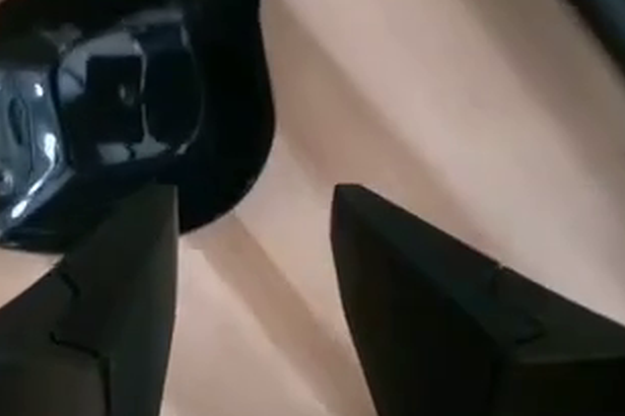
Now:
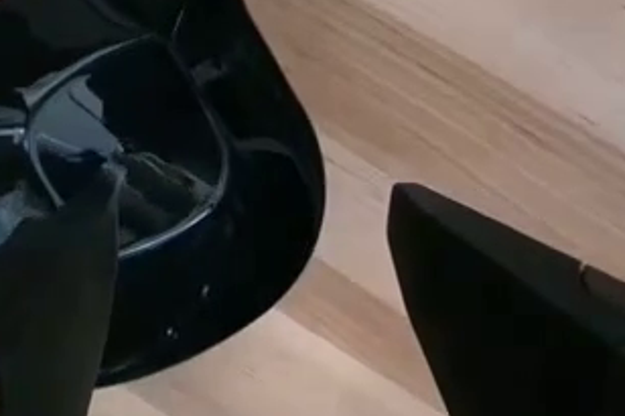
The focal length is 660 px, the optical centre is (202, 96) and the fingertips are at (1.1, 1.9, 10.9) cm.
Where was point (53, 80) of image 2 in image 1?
[100, 29]
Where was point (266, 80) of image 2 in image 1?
[255, 80]
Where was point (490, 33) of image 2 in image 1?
[400, 97]
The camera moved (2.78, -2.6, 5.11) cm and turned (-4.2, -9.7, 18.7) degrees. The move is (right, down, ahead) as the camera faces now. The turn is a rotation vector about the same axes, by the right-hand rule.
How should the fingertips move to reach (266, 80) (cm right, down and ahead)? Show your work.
In image 1: (255, 80)
Lens distortion: small
Without the rotation = (255, 80) rotated by (4.2, 9.7, -18.7) degrees = (352, -4)
Parallax in x = 352 - 266 = 86 px
Pixels from centre = 352 - 202 = 150 px
Depth = (focal length * move right - pixels from centre * move ahead) / parallax = (660 * 2.78 - 150 * 5.11) / 86 = (1834.8 - 766.5) / 86 = 1068.3 / 86 = 12.4 cm
Right of the camera = (x - centre x) * depth / focal length = (266 - 202) * 12.4 / 660 = 1.2 cm
Down from the camera = (y - centre y) * depth / focal length = (80 - 96) * 12.4 / 660 = -0.3 cm
Offset = (right, down, depth) - fingertips = (1.2, -0.3, 12.4) - (1.1, 1.9, 10.9) = (0.1, -2.2, 1.5) cm
If I closed now, would that point be between the fingertips? no
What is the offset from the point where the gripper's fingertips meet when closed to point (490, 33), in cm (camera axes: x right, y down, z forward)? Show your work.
In image 1: (400, 97)
Lens distortion: small
Without the rotation = (400, 97) rotated by (4.2, 9.7, -18.7) degrees = (510, -40)
Parallax in y = -40 - 33 = -73 px
Pixels from centre = -40 - 96 = -136 px
Depth = (focal length * move down - pixels from centre * move ahead) / parallax = (660 * (-2.6) - (-136) * 5.11) / (-73) = (-1716 - (-694.96)) / (-73) = -1021.04 / (-73) = 14.0 cm
Right of the camera = (x - centre x) * depth / focal length = (490 - 202) * 14.0 / 660 = 6.1 cm
Down from the camera = (y - centre y) * depth / focal length = (33 - 96) * 14.0 / 660 = -1.3 cm
Offset = (right, down, depth) - fingertips = (6.1, -1.3, 14.0) - (1.1, 1.9, 10.9) = (5.0, -3.2, 3.1) cm
If I closed now, would that point be between the fingertips? no
